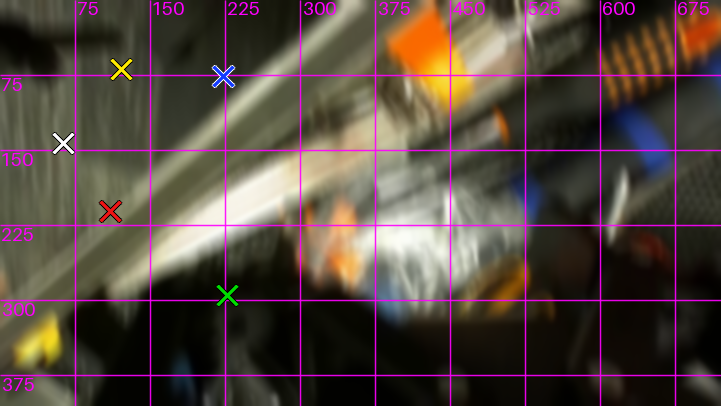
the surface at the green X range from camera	4.0 inches
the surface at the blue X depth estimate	40.9 inches
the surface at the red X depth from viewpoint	47.0 inches
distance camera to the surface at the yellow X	41.1 inches
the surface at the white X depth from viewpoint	44.4 inches
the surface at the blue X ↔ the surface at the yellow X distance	10.1 inches
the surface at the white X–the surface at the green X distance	51.3 inches
